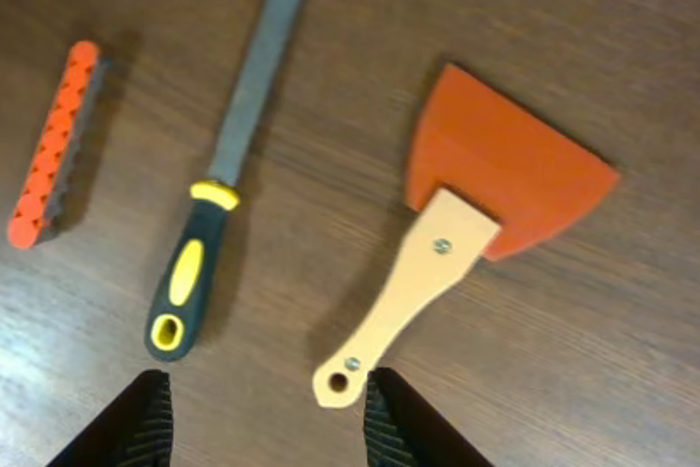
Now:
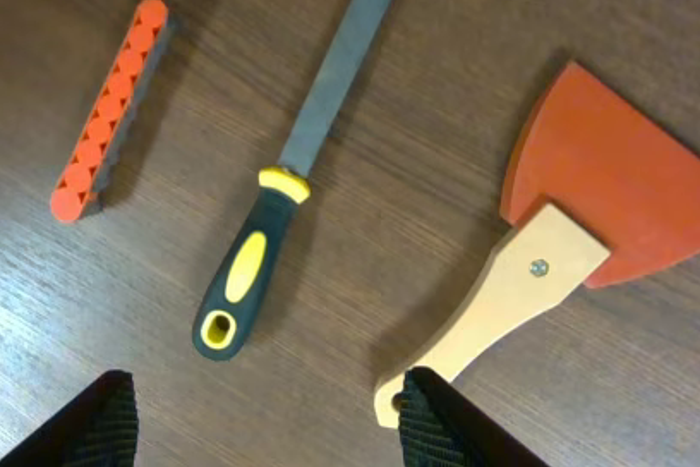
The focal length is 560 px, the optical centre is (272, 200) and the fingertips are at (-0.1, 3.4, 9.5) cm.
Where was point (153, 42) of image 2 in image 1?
[88, 79]
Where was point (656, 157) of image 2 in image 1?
[529, 139]
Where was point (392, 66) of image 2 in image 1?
[299, 81]
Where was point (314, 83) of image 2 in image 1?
[232, 103]
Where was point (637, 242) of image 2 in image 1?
[522, 216]
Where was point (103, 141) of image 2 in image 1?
[51, 172]
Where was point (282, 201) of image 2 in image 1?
[213, 210]
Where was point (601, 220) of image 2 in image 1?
[489, 199]
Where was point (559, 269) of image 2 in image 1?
[459, 246]
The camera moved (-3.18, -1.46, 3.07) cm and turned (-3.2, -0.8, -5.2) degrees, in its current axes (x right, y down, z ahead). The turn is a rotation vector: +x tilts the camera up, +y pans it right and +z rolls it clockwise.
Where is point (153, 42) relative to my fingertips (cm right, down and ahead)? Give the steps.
Same point in image 1: (88, 79)
Lens distortion: small
Corrected for the turn = (88, 79) rotated by (3.2, 0.8, 5.2) degrees = (107, 30)
Shift in x = 107 - 153 = -46 px
Pixels from centre = 107 - 272 = -165 px
Depth = (focal length × move right - pixels from centre × move ahead) / shift = (560 × (-3.18) - (-165) × 3.07) / (-46) = (-1780.8 - (-506.55)) / (-46) = -1274.25 / (-46) = 27.7 cm
Right of the camera = (x - centre x) × depth / focal length = (153 - 272) × 27.7 / 560 = -5.9 cm
Down from the camera = (y - centre y) × depth / focal length = (42 - 200) × 27.7 / 560 = -7.8 cm
Offset = (right, down, depth) - fingertips = (-5.9, -7.8, 27.7) - (-0.1, 3.4, 9.5) = (-5.8, -11.2, 18.2) cm
Would closing now pinch that exact spot? no
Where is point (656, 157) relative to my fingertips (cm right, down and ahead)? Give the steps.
Same point in image 1: (529, 139)
Lens distortion: small
Corrected for the turn = (529, 139) rotated by (3.2, 0.8, 5.2) degrees = (546, 131)
Shift in x = 546 - 656 = -110 px
Pixels from centre = 546 - 272 = 274 px
Depth = (focal length × move right - pixels from centre × move ahead) / shift = (560 × (-3.18) - 274 × 3.07) / (-110) = (-1780.8 - 841.18) / (-110) = -2621.98 / (-110) = 23.8 cm
Right of the camera ≈ 16.5 cm
Down from the camera ≈ -1.9 cm
Offset = (right, down, depth) - fingertips = (16.5, -1.9, 23.8) - (-0.1, 3.4, 9.5) = (16.6, -5.3, 14.3) cm
Would closing now pinch that exact spot? no
